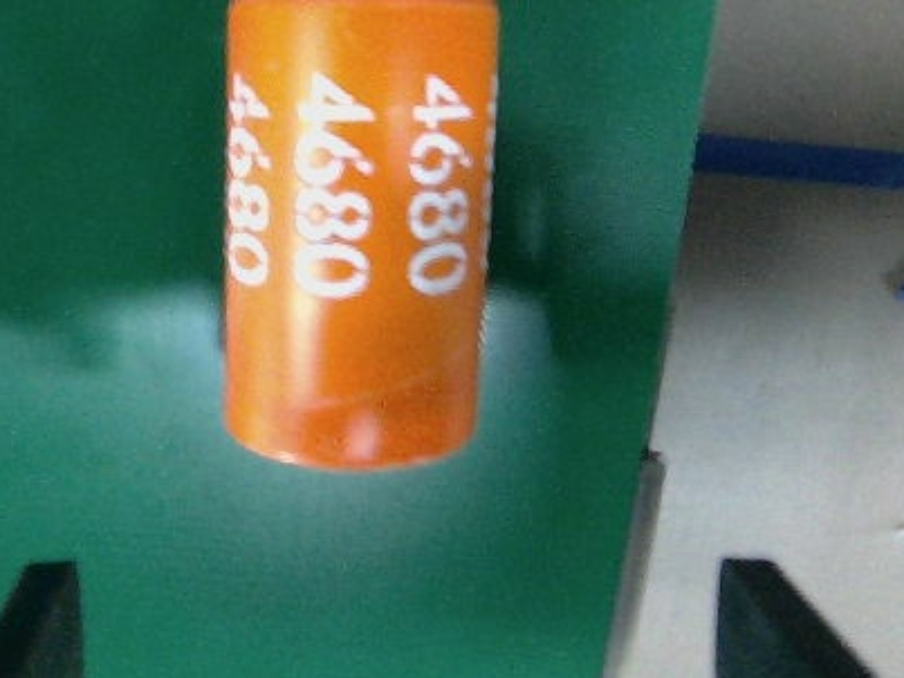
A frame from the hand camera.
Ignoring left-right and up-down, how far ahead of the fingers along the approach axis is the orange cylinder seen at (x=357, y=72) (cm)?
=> 0.7 centimeters
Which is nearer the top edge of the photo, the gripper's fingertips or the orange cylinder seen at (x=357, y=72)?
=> the orange cylinder seen at (x=357, y=72)
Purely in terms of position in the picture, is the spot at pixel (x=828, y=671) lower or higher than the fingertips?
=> lower
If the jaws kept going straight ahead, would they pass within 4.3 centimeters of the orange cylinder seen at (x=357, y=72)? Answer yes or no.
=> no
